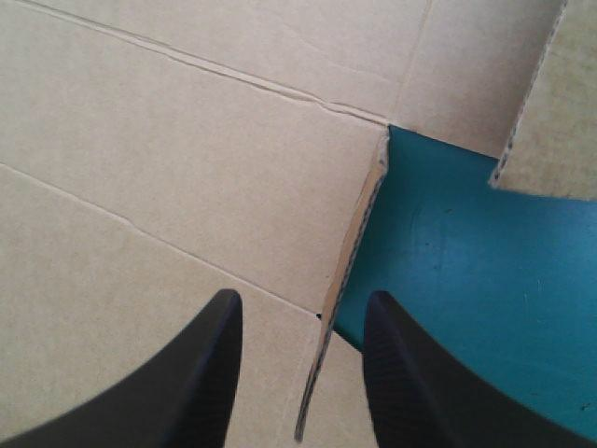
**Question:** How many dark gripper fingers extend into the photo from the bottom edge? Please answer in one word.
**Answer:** Two

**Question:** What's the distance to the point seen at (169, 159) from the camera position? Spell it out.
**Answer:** twenty-five centimetres

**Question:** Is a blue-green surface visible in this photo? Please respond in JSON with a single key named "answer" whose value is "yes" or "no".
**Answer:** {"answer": "yes"}

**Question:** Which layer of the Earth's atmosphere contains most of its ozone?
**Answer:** The stratosphere

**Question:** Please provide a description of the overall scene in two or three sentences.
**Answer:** The scene shows brown cardboard with several crease lines, with a narrow edge standing up near the centre. A smooth blue-green surface is visible on the right, partly covered by another section of cardboard at the upper right. Two dark gripper fingers extend into view from the bottom edge.

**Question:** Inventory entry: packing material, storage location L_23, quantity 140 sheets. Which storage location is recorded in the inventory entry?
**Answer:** Storage location L_23

